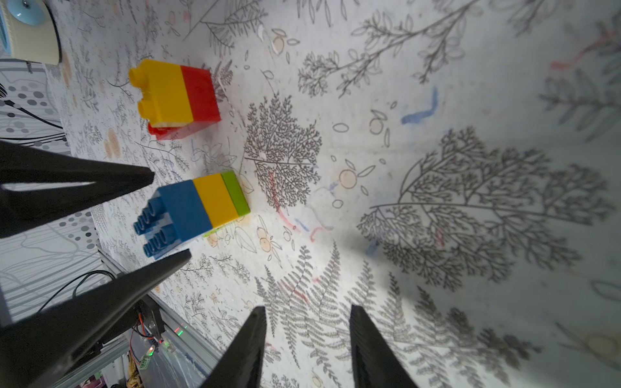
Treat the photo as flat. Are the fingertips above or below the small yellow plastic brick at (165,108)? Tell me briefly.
In the photo, the fingertips are below the small yellow plastic brick at (165,108).
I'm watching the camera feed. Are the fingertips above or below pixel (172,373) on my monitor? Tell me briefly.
The fingertips appear above pixel (172,373) in the picture.
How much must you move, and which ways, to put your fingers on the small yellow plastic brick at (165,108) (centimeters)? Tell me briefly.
You'd move 8.2cm left, 7.3cm up and 6.8cm forward.
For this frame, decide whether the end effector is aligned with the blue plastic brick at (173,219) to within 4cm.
No
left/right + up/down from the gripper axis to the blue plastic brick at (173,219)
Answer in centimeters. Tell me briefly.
It's 7.5cm left and 2.2cm up.
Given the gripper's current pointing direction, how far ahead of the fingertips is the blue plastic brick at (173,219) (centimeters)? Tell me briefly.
Roughly 3.9cm.
